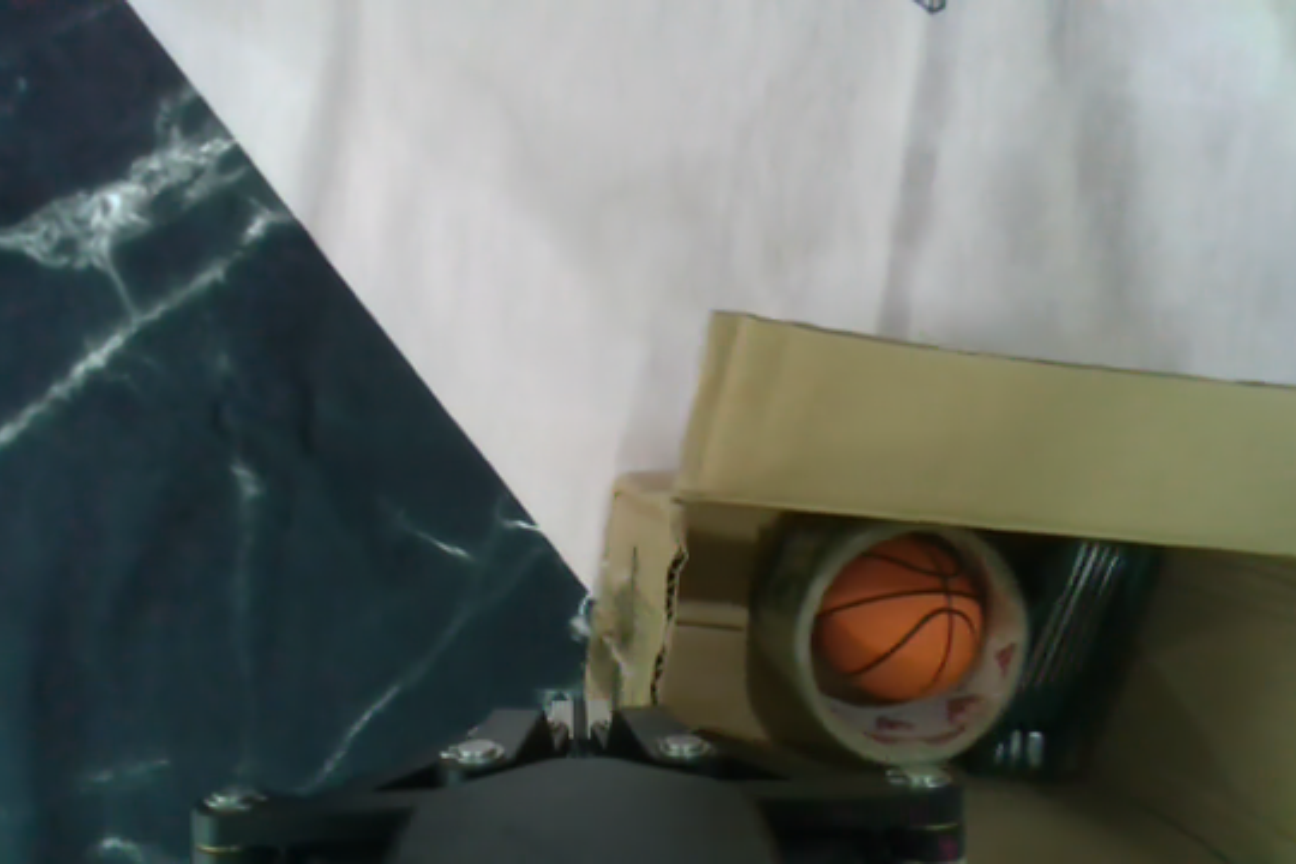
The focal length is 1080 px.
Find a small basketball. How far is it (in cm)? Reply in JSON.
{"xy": [898, 615], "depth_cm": 38.0}
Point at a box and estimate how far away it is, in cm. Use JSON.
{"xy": [846, 423], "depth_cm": 27.6}
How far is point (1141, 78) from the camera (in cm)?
44.3
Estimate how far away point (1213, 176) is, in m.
0.448
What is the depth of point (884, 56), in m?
0.433
